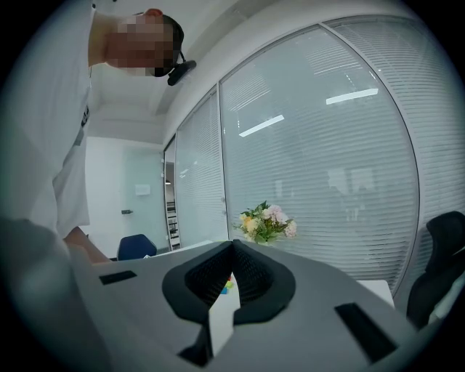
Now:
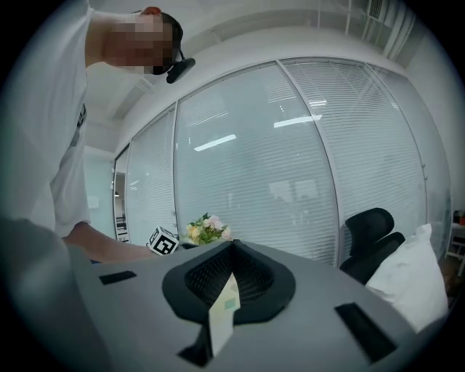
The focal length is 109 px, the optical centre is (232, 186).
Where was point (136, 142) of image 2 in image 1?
[182, 131]
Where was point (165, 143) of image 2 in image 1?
[211, 128]
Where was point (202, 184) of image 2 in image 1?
[257, 167]
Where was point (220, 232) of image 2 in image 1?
[283, 226]
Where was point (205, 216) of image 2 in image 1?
[263, 206]
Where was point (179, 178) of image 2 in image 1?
[229, 162]
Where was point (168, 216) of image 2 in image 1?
[217, 203]
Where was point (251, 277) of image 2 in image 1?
on the gripper
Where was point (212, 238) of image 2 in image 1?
[272, 234]
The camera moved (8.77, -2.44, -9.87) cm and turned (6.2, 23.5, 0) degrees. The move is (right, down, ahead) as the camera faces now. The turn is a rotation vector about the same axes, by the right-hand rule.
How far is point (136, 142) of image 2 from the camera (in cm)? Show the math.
Match in image 1: (182, 131)
Lens distortion: too large to triangulate
Estimated depth ≈ 122.2 cm
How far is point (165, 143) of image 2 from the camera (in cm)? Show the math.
Match in image 1: (211, 128)
Lens distortion: too large to triangulate
Estimated depth ≈ 94.6 cm
